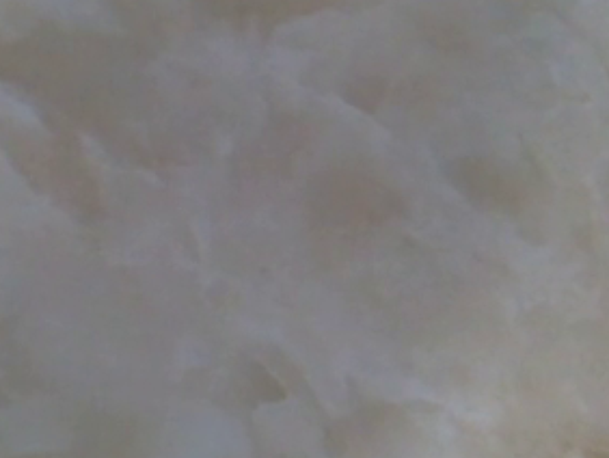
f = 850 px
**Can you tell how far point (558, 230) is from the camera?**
246 mm

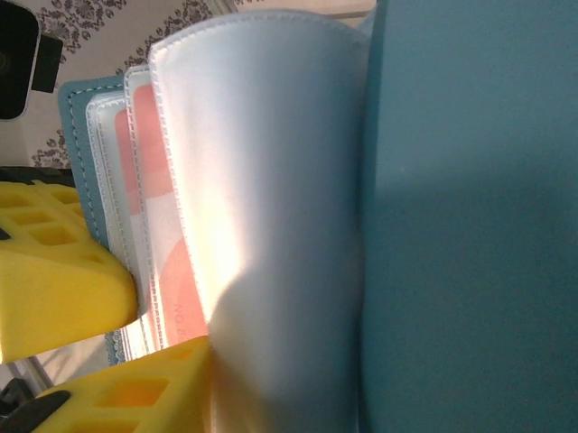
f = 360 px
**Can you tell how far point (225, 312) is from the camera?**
76 mm

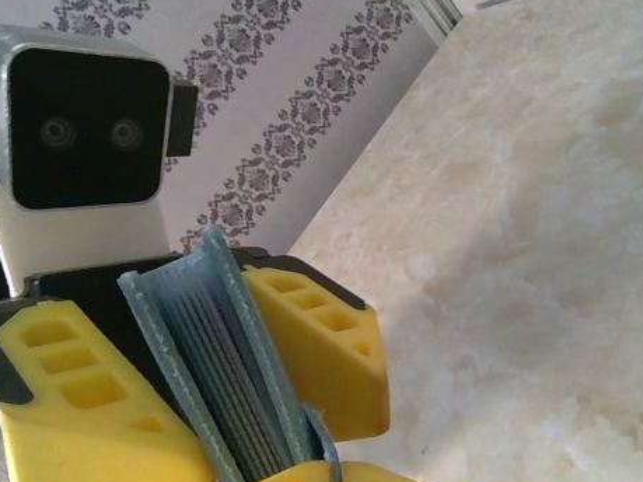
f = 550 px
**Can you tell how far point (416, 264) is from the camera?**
507 mm

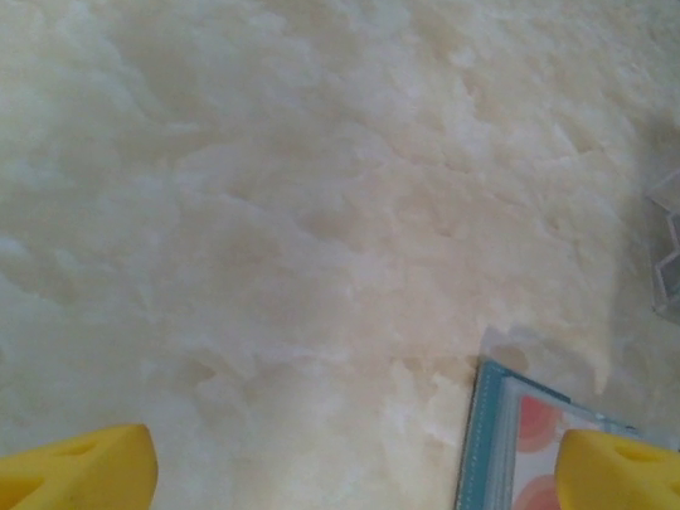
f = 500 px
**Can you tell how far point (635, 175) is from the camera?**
364 mm

